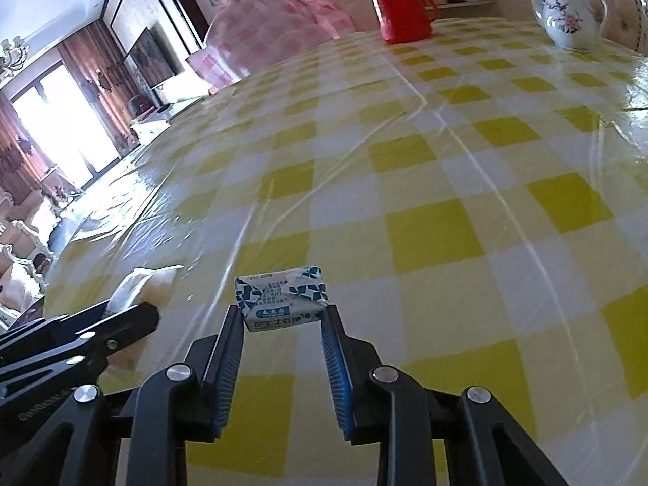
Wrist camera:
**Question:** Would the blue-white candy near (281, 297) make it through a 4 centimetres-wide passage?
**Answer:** yes

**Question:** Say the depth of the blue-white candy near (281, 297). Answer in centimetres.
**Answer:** 12.3

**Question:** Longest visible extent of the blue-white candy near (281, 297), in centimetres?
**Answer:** 3.6

